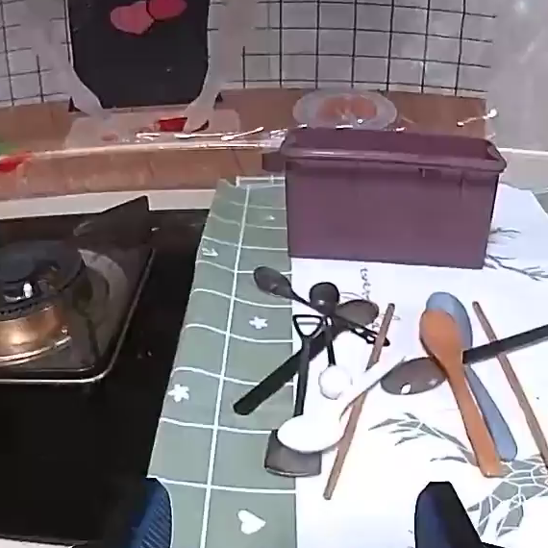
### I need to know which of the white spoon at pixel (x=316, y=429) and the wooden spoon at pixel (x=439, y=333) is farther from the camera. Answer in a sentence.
That's the wooden spoon.

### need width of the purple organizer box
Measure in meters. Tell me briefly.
roughly 0.181 meters

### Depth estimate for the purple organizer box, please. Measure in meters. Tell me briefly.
Looks like 0.493 meters.

